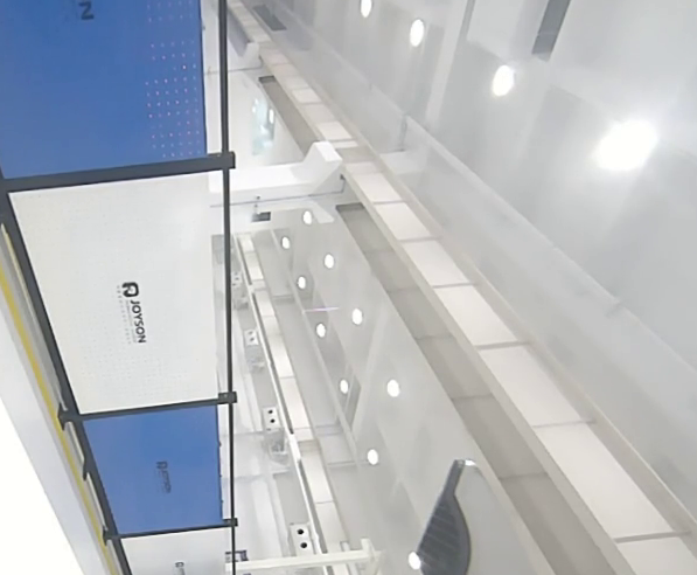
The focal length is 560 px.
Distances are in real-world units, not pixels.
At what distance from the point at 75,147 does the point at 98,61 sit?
0.329 meters

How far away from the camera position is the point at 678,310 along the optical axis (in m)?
3.692

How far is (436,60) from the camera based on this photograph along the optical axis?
5626 millimetres

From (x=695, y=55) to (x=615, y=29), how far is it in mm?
597

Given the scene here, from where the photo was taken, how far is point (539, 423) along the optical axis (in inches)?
158.60

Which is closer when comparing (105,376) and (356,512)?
(105,376)

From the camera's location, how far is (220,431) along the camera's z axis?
9.125 feet

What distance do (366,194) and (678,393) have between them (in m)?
3.325

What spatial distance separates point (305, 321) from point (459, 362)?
265.9cm

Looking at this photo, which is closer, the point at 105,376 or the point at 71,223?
the point at 71,223

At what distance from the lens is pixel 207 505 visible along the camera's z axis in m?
3.069

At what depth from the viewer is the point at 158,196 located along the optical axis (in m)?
2.154

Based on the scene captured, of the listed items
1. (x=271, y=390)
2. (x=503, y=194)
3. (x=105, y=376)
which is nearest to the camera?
(x=105, y=376)

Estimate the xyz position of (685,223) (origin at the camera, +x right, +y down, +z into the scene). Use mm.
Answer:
(1737, -271, 3669)

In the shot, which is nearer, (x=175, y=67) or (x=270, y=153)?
(x=175, y=67)

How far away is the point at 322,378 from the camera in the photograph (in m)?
6.947

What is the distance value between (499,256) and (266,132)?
11.558 ft

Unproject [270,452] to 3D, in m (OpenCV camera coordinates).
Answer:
(-0.844, 1.913, 6.093)

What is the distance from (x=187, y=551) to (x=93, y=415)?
1.443 metres

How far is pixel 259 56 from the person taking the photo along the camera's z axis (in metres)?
7.628

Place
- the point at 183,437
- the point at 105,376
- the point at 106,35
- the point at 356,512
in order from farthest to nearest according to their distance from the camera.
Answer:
1. the point at 356,512
2. the point at 183,437
3. the point at 105,376
4. the point at 106,35

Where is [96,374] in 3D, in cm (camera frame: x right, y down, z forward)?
(-121.0, 38.0, 238.6)

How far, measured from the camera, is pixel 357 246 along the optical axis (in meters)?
6.281
